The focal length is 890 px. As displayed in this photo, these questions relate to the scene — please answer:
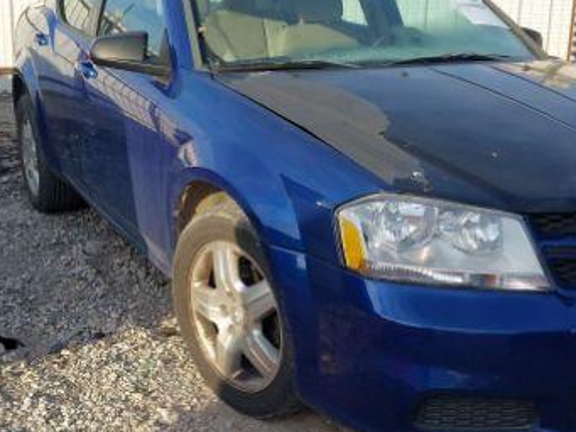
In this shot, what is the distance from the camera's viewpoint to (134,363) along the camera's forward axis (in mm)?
3541

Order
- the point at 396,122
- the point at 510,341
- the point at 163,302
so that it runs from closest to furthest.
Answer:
1. the point at 510,341
2. the point at 396,122
3. the point at 163,302

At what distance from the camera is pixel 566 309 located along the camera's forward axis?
2.25 meters

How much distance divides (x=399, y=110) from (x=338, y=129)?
28 cm

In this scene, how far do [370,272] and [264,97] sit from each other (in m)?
0.88

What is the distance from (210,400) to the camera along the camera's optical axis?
3199 millimetres

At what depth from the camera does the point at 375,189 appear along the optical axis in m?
2.37

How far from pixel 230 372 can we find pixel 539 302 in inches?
47.3

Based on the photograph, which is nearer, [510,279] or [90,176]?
[510,279]

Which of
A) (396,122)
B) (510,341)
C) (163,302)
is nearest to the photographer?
(510,341)

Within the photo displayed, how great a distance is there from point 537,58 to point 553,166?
150 centimetres

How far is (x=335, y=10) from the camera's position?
3.68 meters

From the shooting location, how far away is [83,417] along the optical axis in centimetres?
312

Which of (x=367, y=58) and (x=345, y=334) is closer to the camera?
(x=345, y=334)

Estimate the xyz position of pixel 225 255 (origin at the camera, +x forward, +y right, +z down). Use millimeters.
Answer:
(2983, -207, 133)

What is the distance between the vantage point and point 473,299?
88.8 inches

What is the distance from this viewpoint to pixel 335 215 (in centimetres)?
240

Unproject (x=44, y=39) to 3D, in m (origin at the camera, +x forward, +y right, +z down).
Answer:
(5.06, -1.34, -0.98)

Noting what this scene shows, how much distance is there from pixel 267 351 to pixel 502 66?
5.04ft

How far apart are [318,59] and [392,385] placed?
1505 millimetres

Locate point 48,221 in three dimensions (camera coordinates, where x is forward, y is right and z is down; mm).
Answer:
(5420, -1427, 37)

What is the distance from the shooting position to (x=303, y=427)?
9.77 ft

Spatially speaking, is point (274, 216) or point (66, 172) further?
point (66, 172)
